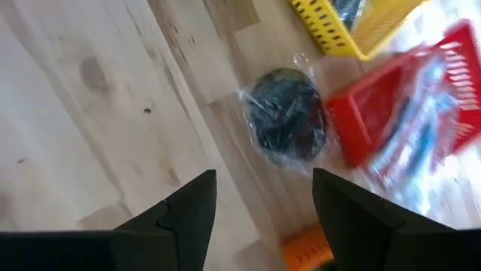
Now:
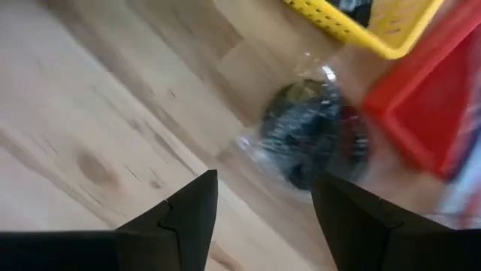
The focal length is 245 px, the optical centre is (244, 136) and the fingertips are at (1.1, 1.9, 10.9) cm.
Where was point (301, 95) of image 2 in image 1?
[290, 76]
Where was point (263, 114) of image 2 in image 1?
[256, 83]
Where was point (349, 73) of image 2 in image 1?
[322, 76]
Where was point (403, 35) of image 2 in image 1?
[371, 46]
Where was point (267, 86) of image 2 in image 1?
[266, 63]
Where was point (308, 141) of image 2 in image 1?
[286, 112]
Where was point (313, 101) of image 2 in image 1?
[297, 83]
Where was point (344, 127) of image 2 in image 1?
[312, 113]
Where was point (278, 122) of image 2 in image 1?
[266, 93]
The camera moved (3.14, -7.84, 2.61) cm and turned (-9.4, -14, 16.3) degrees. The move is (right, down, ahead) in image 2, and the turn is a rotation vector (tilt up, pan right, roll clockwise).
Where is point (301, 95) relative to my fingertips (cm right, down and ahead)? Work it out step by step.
Same point in image 1: (290, 76)
Lens distortion: small
Without the rotation = (290, 76) rotated by (9.4, 14, -16.3) degrees = (332, 4)
Disparity in y = 4 - 95 = -91 px
Pixels from centre = 4 - 136 = -132 px
Depth = (focal length * move down - pixels from centre * move ahead) / disparity = (245 * (-7.84) - (-132) * 2.61) / (-91) = (-1920.8 - (-344.52)) / (-91) = -1576.28 / (-91) = 17.3 cm
Right of the camera = (x - centre x) * depth / focal length = (301 - 244) * 17.3 / 245 = 4.0 cm
Down from the camera = (y - centre y) * depth / focal length = (95 - 136) * 17.3 / 245 = -2.9 cm
Offset = (right, down, depth) - fingertips = (4.0, -2.9, 17.3) - (1.1, 1.9, 10.9) = (2.9, -4.8, 6.4) cm
Would the fingertips close on that exact spot? no
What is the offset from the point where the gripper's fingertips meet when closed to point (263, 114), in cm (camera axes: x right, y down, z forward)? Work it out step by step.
Same point in image 1: (256, 83)
Lens distortion: small
Without the rotation = (256, 83) rotated by (9.4, 14, -16.3) degrees = (296, 26)
Disparity in y = 26 - 114 = -88 px
Pixels from centre = 26 - 136 = -110 px
Depth = (focal length * move down - pixels from centre * move ahead) / disparity = (245 * (-7.84) - (-110) * 2.61) / (-88) = (-1920.8 - (-287.1)) / (-88) = -1633.7 / (-88) = 18.6 cm
Right of the camera = (x - centre x) * depth / focal length = (263 - 244) * 18.6 / 245 = 1.4 cm
Down from the camera = (y - centre y) * depth / focal length = (114 - 136) * 18.6 / 245 = -1.7 cm
Offset = (right, down, depth) - fingertips = (1.4, -1.7, 18.6) - (1.1, 1.9, 10.9) = (0.3, -3.6, 7.7) cm
Would the fingertips close on that exact spot? no
